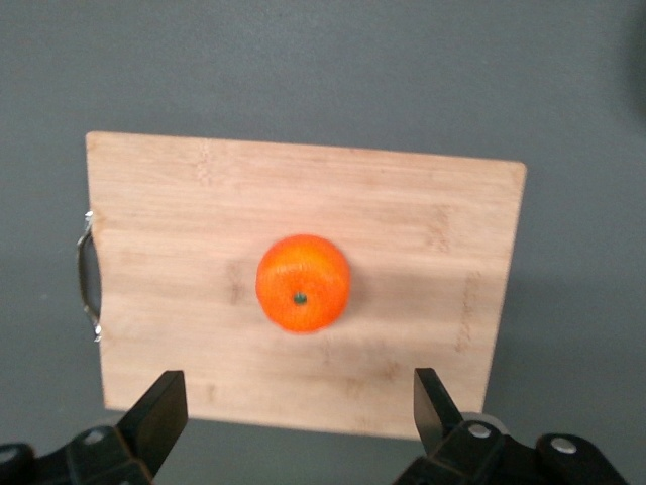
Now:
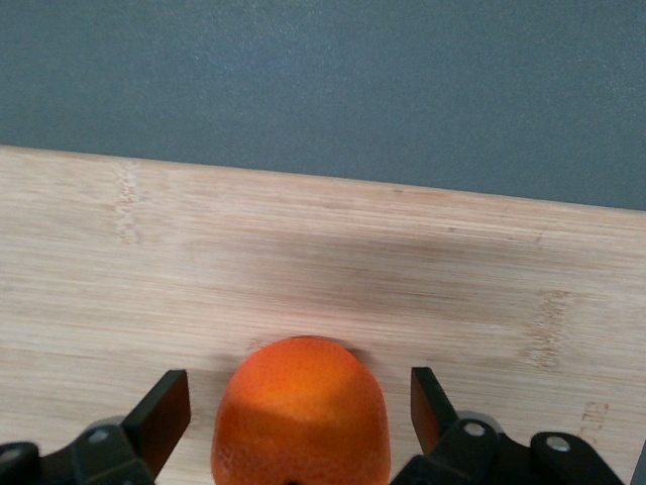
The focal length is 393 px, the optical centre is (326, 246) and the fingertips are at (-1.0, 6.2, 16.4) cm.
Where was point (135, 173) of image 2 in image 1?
[208, 145]
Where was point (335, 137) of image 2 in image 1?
[318, 123]
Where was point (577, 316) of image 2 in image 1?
[457, 220]
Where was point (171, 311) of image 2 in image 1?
[226, 225]
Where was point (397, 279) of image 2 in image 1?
[354, 201]
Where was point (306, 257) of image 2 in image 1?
[303, 190]
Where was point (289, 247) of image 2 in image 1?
[293, 184]
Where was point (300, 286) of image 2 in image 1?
[300, 207]
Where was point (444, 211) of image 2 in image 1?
[378, 161]
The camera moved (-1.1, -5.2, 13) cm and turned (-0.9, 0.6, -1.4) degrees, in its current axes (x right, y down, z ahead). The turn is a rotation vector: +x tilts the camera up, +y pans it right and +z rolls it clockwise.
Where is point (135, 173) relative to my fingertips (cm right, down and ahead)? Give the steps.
In image 1: (208, 145)
Lens distortion: small
Corrected for the turn = (208, 145) rotated by (0.9, -0.6, 1.4) degrees = (206, 135)
Parallax in x = 206 - 135 = 71 px
Pixels from centre = 206 - 326 = -120 px
Depth = (focal length * move right - pixels from centre * move ahead) / parallax = (393 * (-1.1) - (-120) * 13) / 71 = (-432.3 - (-1560)) / 71 = 1127.7 / 71 = 15.9 cm
Right of the camera = (x - centre x) * depth / focal length = (135 - 326) * 15.9 / 393 = -7.7 cm
Down from the camera = (y - centre y) * depth / focal length = (173 - 246) * 15.9 / 393 = -3.0 cm
From the fingertips = (right, down, depth) - fingertips = (-7.7, -3.0, 15.9) - (-1.0, 6.2, 16.4) = (-6.7, -9.2, -0.5) cm
Between the fingers? no
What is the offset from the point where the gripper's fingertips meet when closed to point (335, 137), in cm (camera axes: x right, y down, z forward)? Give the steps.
In image 1: (318, 123)
Lens distortion: small
Corrected for the turn = (318, 123) rotated by (0.9, -0.6, 1.4) degrees = (317, 116)
Parallax in y = 116 - 137 = -21 px
Pixels from centre = 116 - 246 = -130 px
Depth = (focal length * move down - pixels from centre * move ahead) / parallax = (393 * (-5.2) - (-130) * 13) / (-21) = (-2043.6 - (-1690)) / (-21) = -353.6 / (-21) = 16.8 cm
Right of the camera = (x - centre x) * depth / focal length = (335 - 326) * 16.8 / 393 = 0.4 cm
Down from the camera = (y - centre y) * depth / focal length = (137 - 246) * 16.8 / 393 = -4.7 cm
From the fingertips = (right, down, depth) - fingertips = (0.4, -4.7, 16.8) - (-1.0, 6.2, 16.4) = (1.4, -10.9, 0.4) cm
Between the fingers? no
